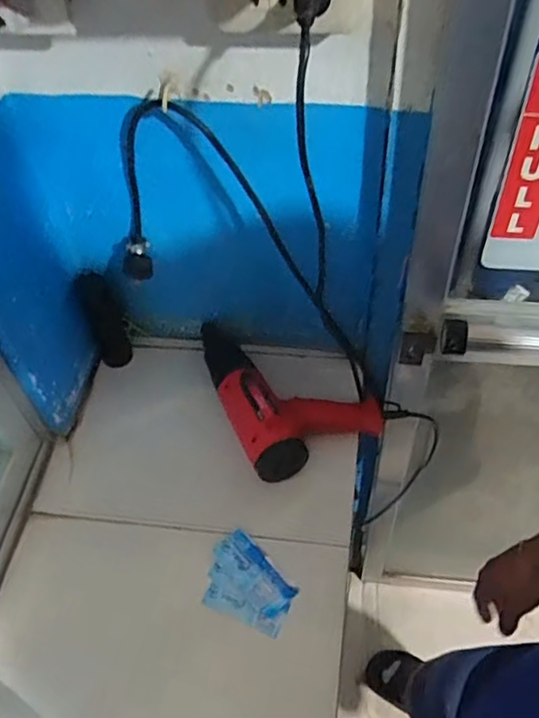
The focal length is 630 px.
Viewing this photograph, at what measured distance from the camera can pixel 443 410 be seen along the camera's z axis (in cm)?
184.6

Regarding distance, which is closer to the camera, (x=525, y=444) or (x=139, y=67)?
(x=139, y=67)

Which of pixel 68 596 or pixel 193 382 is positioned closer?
pixel 68 596

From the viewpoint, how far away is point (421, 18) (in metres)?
0.560

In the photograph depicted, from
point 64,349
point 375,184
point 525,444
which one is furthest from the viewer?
point 525,444

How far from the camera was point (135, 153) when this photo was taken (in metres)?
0.738

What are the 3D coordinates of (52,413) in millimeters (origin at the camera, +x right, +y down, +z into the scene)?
(-288, 74, 843)

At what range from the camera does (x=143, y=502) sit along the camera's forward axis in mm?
815

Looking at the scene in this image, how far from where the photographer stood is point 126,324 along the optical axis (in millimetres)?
953

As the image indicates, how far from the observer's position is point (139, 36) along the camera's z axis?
2.076ft

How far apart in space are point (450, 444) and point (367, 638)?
24.91 inches

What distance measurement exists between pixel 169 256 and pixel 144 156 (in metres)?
0.150

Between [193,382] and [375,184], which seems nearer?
[375,184]

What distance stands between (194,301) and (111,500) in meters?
0.300

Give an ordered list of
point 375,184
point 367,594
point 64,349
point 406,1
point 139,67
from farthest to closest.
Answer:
point 367,594, point 64,349, point 375,184, point 139,67, point 406,1

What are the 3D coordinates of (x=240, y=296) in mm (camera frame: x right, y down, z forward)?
(-40, -87, 899)

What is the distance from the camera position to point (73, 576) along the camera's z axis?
0.754 m

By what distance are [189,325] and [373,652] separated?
940mm

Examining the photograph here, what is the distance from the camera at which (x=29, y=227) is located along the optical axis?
0.812 m

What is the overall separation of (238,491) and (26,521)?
0.897 ft

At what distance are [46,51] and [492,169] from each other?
1279 mm

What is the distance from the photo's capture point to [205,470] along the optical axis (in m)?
0.850

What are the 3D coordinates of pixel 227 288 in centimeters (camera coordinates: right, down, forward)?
(-5.8, -9.7, 88.8)
